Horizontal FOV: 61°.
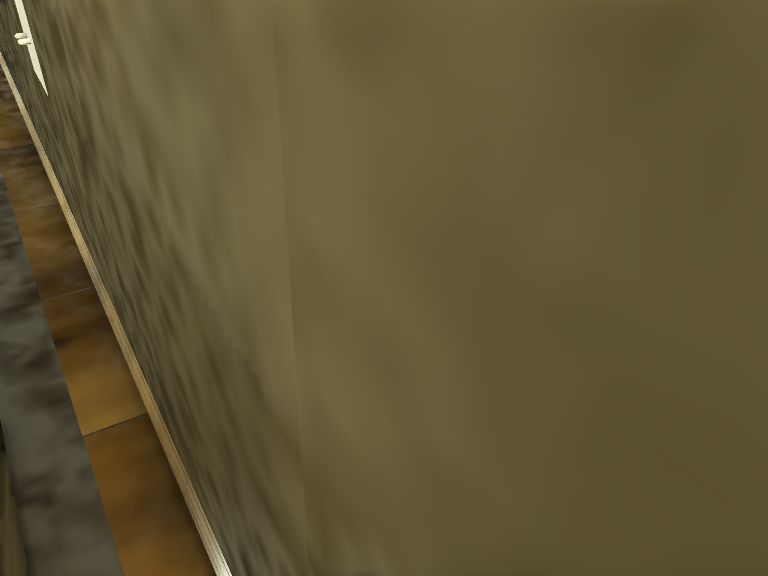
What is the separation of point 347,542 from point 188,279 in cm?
12.4

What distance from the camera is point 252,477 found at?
250 millimetres

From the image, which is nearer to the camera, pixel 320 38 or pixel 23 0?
pixel 320 38

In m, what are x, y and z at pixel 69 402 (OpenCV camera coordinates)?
(-0.302, 0.110, 0.629)

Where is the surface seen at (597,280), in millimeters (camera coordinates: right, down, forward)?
(21, -1, 63)

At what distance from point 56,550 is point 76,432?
0.398ft

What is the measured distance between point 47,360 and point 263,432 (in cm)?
55.8

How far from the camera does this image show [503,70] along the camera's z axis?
2.60 inches

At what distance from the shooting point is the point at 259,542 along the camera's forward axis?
0.279 m

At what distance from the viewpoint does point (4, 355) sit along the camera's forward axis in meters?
0.679

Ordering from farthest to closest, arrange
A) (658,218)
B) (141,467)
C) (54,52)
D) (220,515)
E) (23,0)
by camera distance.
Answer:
(141,467) > (23,0) > (54,52) > (220,515) > (658,218)

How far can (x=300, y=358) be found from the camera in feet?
0.502

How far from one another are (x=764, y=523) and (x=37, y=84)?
2.360ft

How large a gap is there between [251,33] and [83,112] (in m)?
0.303

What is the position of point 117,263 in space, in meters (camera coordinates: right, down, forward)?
(-0.188, -0.017, 0.462)

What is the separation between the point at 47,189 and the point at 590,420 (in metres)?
1.049

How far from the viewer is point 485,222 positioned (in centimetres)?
7.6

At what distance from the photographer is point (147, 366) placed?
1.607ft

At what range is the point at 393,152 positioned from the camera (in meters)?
0.089

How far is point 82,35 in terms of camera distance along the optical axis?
29.9 cm

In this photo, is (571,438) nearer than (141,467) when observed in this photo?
Yes

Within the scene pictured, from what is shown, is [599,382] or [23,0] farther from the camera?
[23,0]

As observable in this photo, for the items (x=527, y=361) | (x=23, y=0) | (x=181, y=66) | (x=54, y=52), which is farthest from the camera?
(x=23, y=0)
